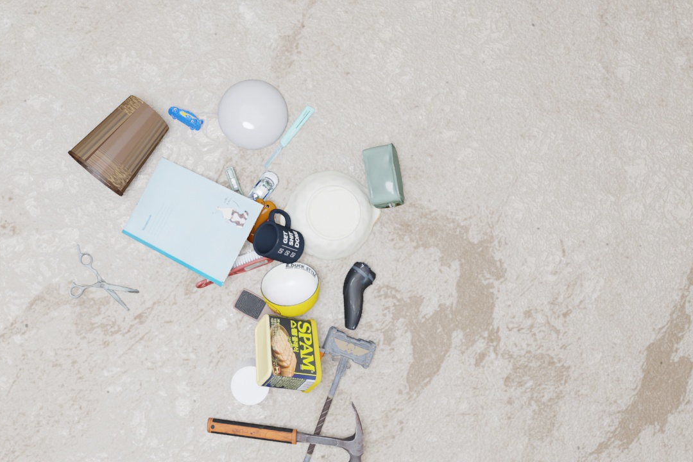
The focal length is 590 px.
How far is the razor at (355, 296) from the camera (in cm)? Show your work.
Opposite edges: (367, 264), (345, 327)
Physical span across the view: about 13.6 cm
Span in the image = sqrt((367 - 345)^2 + (327 - 264)^2) = 67 px
Depth = focal length * physical span / span in the image = 590 * 13.6 / 67 = 119.8 cm
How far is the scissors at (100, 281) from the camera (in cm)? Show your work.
Opposite edges: (77, 246), (138, 292)
Physical span across the view: about 15.8 cm
Span in the image = sqrt((138 - 77)^2 + (292 - 246)^2) = 76 px
Depth = focal length * physical span / span in the image = 590 * 15.8 / 76 = 122.7 cm
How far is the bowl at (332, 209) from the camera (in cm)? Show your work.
Opposite edges: (305, 178), (356, 251)
Physical span across the view: about 18.4 cm
Span in the image = sqrt((356 - 305)^2 + (251 - 178)^2) = 89 px
Depth = focal length * physical span / span in the image = 590 * 18.4 / 89 = 122.0 cm
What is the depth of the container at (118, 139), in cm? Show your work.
Opposite edges: (148, 104), (91, 175)
Physical span across the view: about 18.1 cm
Span in the image = sqrt((148 - 91)^2 + (175 - 104)^2) = 91 px
Depth = focal length * physical span / span in the image = 590 * 18.1 / 91 = 117.4 cm
